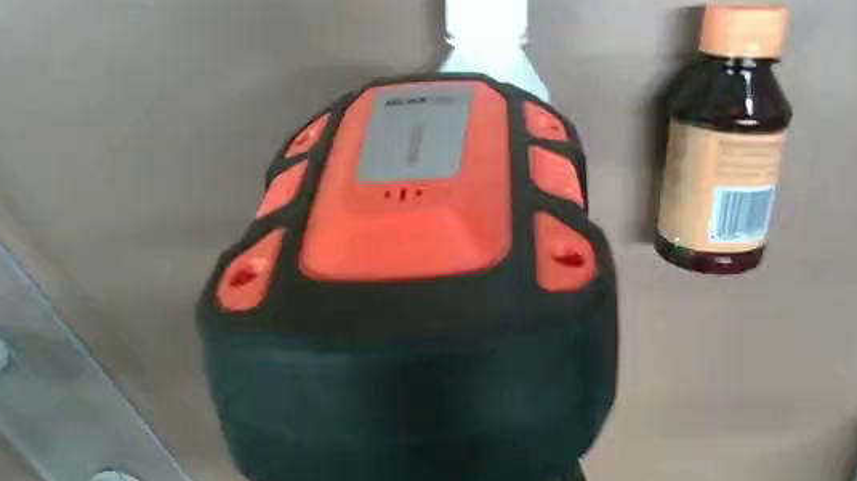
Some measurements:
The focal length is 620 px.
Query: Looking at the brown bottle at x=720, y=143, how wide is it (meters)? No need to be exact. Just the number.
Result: 0.04
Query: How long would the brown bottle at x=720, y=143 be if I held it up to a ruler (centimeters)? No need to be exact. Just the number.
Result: 10
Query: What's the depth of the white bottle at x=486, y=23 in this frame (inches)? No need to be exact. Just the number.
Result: 8
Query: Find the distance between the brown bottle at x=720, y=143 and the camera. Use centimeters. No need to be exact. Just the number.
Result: 22
